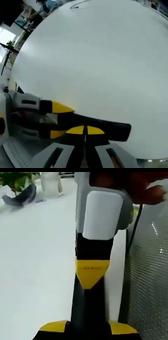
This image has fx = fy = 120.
The z-distance from the camera to the spot at (94, 178) is 51 mm.
Of the two, the spot at (116, 304) and the spot at (89, 226), the farther is the spot at (116, 304).
The spot at (3, 307) lies at roughly 133 mm from the camera.
The camera is separated from the spot at (57, 287) by 159 mm.
